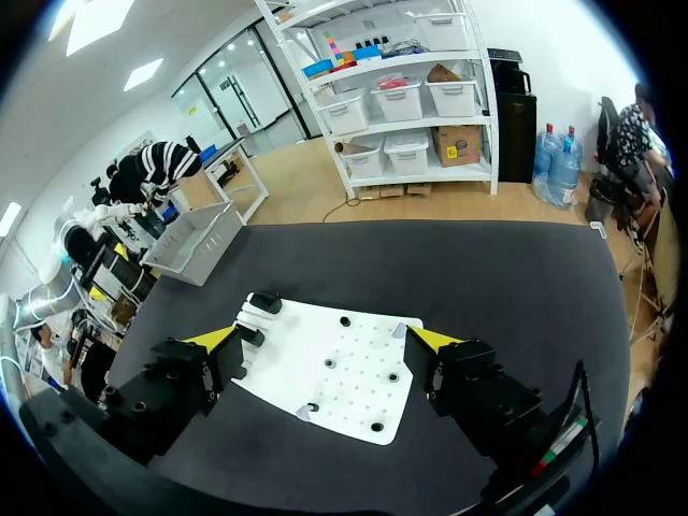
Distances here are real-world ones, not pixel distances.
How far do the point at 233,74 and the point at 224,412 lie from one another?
416.1 cm

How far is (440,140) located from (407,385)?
149.9cm

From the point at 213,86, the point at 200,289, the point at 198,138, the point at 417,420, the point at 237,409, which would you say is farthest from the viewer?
the point at 198,138

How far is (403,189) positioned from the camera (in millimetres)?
1607

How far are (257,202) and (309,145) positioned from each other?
140.9 centimetres

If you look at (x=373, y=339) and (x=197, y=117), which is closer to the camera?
(x=373, y=339)

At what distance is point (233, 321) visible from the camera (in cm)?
37.3

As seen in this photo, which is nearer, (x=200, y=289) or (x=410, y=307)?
(x=410, y=307)

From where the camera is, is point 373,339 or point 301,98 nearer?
point 373,339

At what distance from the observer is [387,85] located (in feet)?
3.242

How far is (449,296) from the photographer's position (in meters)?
0.264

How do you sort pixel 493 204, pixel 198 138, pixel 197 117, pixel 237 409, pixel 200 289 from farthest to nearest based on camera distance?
pixel 198 138 → pixel 197 117 → pixel 493 204 → pixel 200 289 → pixel 237 409

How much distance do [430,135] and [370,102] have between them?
55.5 centimetres

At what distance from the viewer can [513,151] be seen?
1.077 meters

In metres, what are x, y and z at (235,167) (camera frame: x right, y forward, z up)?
(-1.722, 3.692, 1.525)

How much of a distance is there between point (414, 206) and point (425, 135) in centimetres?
52.4

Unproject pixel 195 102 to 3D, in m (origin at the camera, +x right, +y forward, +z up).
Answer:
(-2.537, 3.015, 2.779)

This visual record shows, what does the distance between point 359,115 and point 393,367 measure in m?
1.378

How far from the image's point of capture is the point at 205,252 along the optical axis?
1.616 ft

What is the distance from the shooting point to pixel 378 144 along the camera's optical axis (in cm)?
148.1

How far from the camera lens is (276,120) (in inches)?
130.13

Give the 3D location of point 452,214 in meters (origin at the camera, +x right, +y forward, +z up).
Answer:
(0.796, 1.333, 0.240)

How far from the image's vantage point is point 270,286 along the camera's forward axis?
15.85 inches
